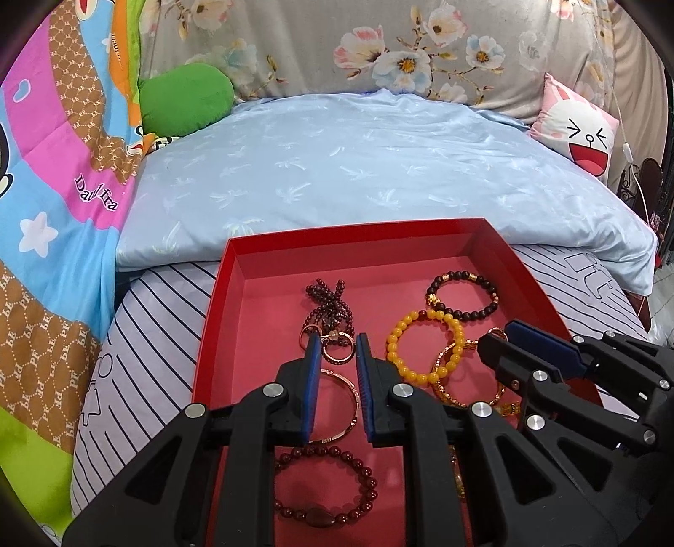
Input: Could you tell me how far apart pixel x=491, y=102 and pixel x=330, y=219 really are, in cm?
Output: 101.9
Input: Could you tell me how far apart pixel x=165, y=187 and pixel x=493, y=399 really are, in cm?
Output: 45.8
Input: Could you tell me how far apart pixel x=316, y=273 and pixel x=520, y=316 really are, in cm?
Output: 18.6
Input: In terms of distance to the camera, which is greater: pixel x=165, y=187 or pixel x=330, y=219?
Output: pixel x=165, y=187
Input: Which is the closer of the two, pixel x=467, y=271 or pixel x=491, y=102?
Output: pixel x=467, y=271
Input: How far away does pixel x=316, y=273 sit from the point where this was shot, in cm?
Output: 23.4
